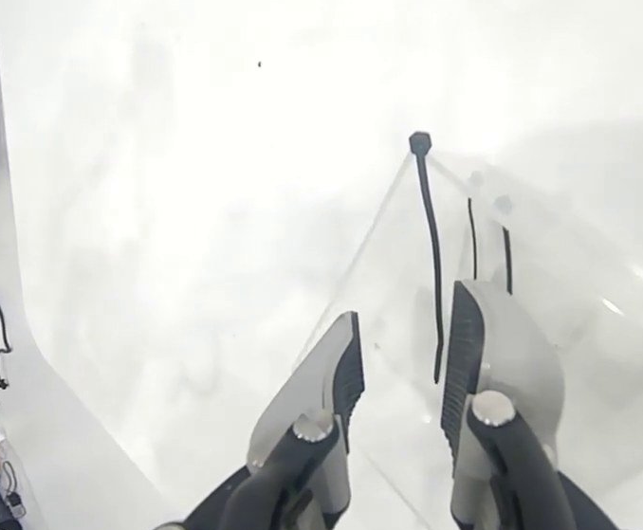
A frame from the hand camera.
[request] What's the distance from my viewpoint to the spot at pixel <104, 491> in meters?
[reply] 2.60 m
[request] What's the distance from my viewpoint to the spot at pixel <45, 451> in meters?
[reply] 3.12 m
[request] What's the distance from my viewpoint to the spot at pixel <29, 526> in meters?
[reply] 3.77 m
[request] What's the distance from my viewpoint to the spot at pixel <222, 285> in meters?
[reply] 0.25 m
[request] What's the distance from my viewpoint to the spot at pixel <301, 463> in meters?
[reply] 0.08 m
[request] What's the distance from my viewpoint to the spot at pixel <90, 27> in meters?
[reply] 0.30 m
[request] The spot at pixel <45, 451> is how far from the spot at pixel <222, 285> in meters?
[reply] 3.60 m
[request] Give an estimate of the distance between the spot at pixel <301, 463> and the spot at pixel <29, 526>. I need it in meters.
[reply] 4.88 m
